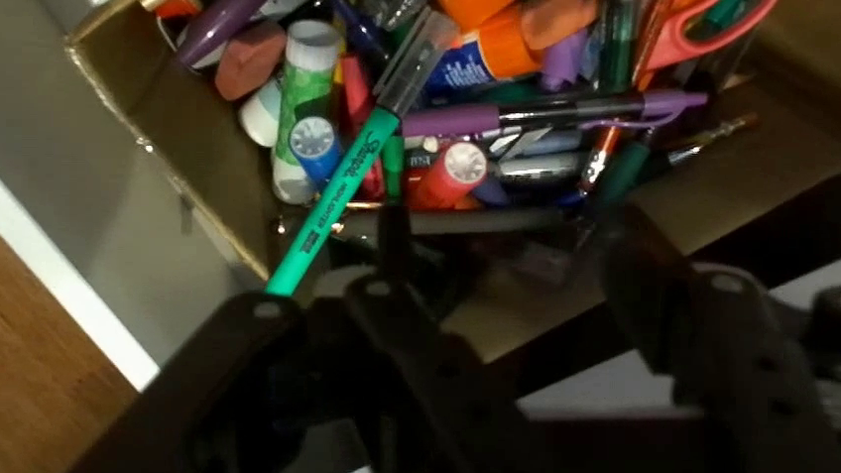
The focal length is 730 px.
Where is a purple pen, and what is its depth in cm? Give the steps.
Position in the image: (456, 120)
Opposite edges: (401, 126), (708, 97)
Apparent size = √((708 − 401)² + (126 − 97)²) = 308 px
Actual size ≈ 13.0 cm
Distance = focal length × actual size / apparent size = 730 × 13.0 / 308 = 30.8 cm
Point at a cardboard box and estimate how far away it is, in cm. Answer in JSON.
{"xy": [818, 93], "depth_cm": 29.5}
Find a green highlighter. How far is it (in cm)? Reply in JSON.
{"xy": [434, 31], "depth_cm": 27.3}
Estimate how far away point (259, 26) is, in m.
0.269
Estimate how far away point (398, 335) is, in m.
0.106
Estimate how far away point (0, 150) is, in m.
0.241
